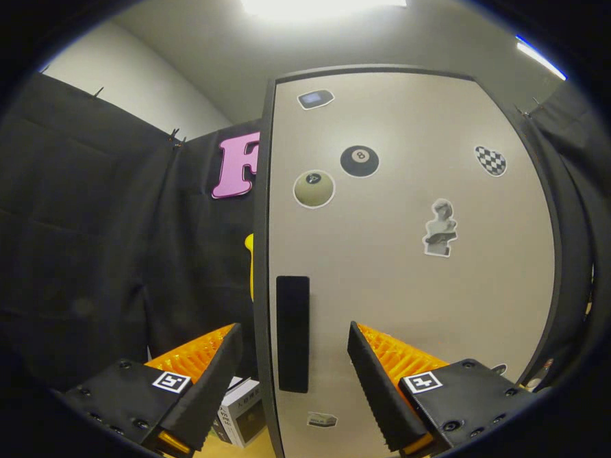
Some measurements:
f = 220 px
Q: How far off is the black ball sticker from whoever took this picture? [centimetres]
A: I'd say 22.1 cm.
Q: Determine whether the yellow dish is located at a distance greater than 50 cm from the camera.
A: No yellow dish in view, so I can't say.
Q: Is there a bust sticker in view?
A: Yep.
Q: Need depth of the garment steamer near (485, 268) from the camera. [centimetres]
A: The camera can't see the garment steamer from here.
